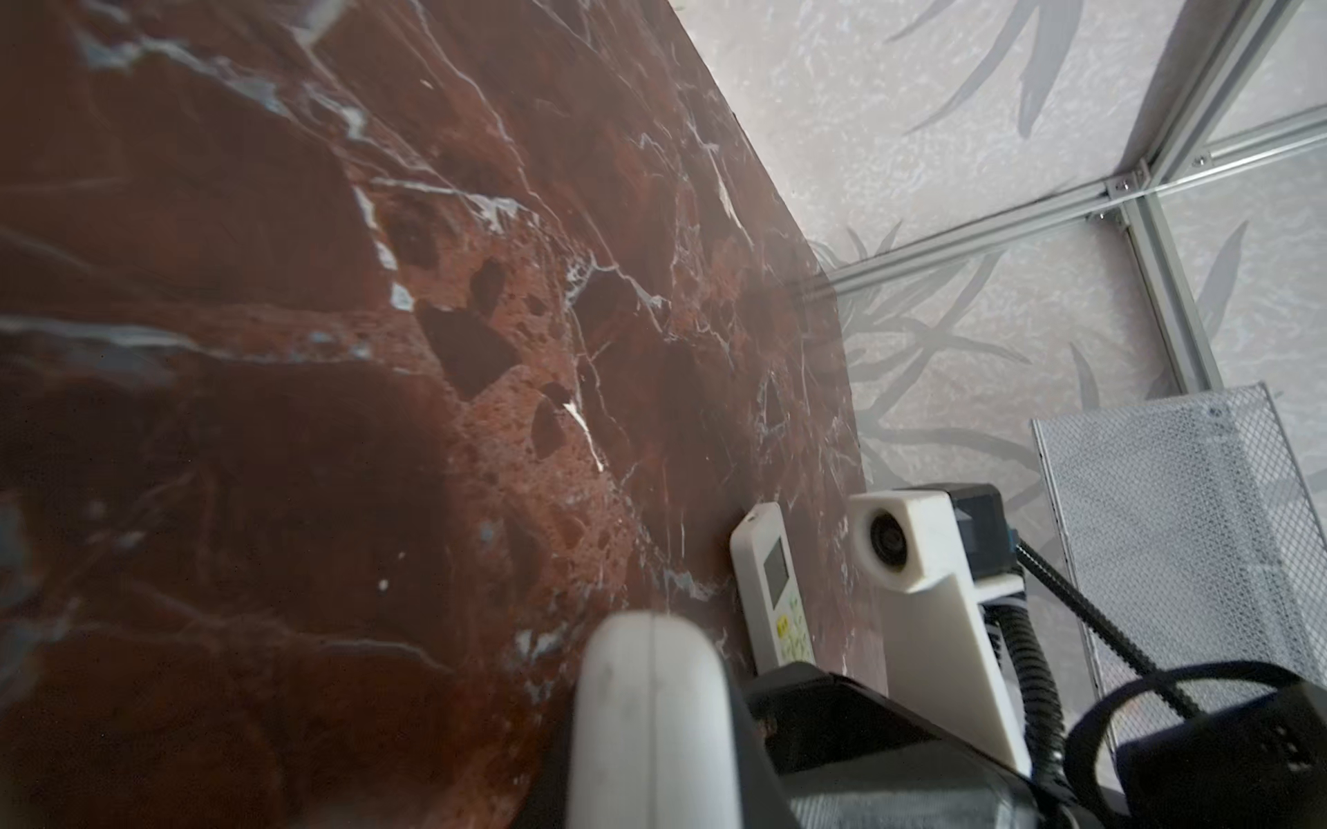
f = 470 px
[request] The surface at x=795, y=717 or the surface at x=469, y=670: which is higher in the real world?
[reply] the surface at x=795, y=717
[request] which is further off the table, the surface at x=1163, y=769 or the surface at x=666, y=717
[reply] the surface at x=1163, y=769
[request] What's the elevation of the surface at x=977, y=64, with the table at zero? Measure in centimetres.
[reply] 19.0 centimetres
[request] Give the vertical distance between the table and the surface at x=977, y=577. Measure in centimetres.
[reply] 10.7 centimetres
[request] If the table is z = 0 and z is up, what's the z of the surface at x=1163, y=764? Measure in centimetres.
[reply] 14.9 centimetres
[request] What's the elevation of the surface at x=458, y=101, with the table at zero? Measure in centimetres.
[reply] 0.0 centimetres
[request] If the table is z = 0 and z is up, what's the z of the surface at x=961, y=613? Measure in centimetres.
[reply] 10.1 centimetres
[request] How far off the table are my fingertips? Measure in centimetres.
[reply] 4.9 centimetres
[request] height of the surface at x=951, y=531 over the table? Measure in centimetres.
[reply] 10.3 centimetres
